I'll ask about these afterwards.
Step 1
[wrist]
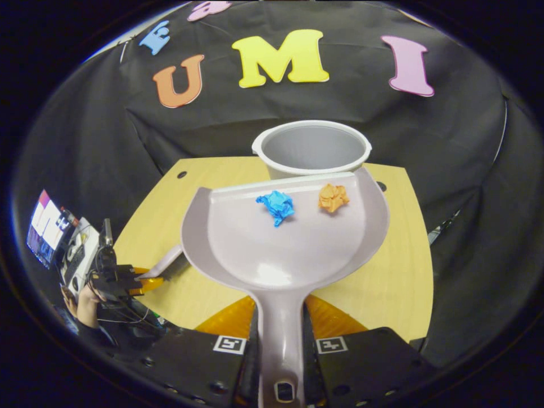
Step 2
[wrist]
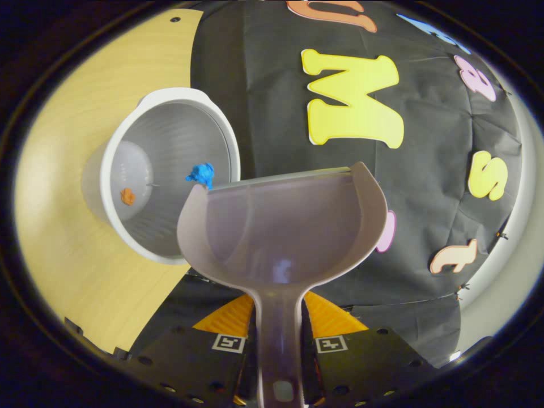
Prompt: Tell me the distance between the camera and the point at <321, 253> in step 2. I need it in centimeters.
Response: 14.9 cm

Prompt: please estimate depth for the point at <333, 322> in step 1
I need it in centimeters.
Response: 7.9 cm

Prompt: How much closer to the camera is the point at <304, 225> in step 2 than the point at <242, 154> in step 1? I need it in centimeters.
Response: 66.2 cm

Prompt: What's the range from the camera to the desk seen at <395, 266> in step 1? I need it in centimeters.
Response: 34.1 cm

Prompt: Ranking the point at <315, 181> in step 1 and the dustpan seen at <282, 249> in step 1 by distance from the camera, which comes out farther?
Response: The point at <315, 181> in step 1

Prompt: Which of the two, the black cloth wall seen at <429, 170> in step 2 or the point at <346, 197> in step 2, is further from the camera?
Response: The black cloth wall seen at <429, 170> in step 2

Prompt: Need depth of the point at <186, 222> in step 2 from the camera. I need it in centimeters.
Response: 16.5 cm

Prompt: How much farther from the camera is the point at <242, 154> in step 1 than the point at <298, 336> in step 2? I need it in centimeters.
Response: 75.7 cm

